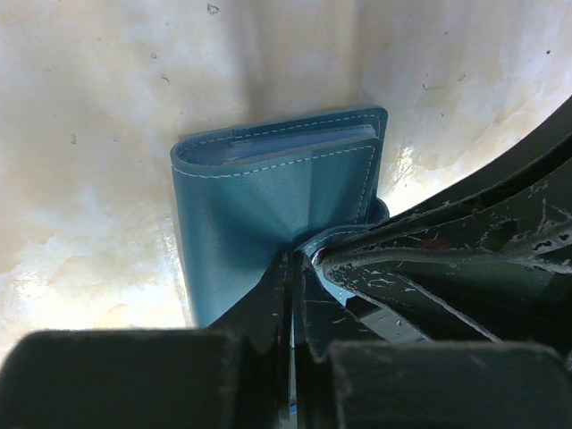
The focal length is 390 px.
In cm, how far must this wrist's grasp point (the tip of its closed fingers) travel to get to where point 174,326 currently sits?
6.2

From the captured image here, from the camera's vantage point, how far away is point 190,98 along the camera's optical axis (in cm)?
11.5

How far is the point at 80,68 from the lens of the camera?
9.9cm

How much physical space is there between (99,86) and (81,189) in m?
0.033

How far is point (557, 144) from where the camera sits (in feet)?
0.278

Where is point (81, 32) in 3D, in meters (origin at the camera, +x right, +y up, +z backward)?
(-0.050, 0.045, -0.095)

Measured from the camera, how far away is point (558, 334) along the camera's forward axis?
9.6 cm

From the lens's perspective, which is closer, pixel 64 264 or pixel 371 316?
pixel 64 264

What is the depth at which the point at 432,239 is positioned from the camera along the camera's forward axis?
107mm

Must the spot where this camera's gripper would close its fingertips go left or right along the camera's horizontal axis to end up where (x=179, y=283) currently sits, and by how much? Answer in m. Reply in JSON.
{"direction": "left", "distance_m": 0.045}

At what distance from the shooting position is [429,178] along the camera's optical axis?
181 millimetres

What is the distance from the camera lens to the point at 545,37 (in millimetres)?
159

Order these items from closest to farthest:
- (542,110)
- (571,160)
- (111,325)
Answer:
(571,160), (111,325), (542,110)

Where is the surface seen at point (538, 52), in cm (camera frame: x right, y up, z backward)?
(10.8, 6.9, -16.2)

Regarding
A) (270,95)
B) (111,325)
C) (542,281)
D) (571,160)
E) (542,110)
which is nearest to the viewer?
(571,160)

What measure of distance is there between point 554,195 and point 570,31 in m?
0.134

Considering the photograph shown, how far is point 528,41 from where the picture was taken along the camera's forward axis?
0.514 feet

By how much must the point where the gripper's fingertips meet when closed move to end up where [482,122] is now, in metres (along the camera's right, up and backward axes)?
(0.087, 0.061, -0.025)

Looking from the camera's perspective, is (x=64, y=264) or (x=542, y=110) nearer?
(x=64, y=264)

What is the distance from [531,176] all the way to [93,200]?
123 millimetres

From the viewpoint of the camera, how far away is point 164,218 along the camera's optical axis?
5.32 inches

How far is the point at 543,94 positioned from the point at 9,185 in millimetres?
218

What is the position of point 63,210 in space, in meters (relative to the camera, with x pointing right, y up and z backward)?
(-0.069, 0.001, -0.119)

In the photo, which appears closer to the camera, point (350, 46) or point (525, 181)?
point (525, 181)

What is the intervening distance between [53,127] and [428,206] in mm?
110

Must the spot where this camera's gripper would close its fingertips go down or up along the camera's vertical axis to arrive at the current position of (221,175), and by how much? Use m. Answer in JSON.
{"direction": "up", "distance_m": 0.031}
